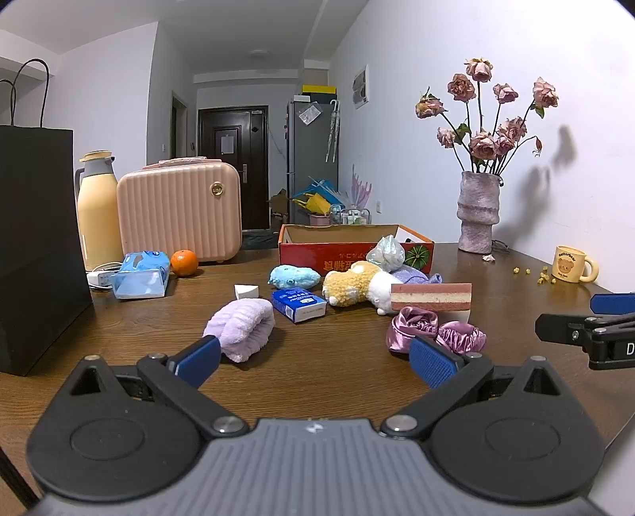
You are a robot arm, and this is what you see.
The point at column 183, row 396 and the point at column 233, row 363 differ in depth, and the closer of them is the point at column 183, row 396.
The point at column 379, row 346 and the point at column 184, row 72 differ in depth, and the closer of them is the point at column 379, row 346.
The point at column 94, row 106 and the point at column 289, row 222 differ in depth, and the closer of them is the point at column 94, row 106.
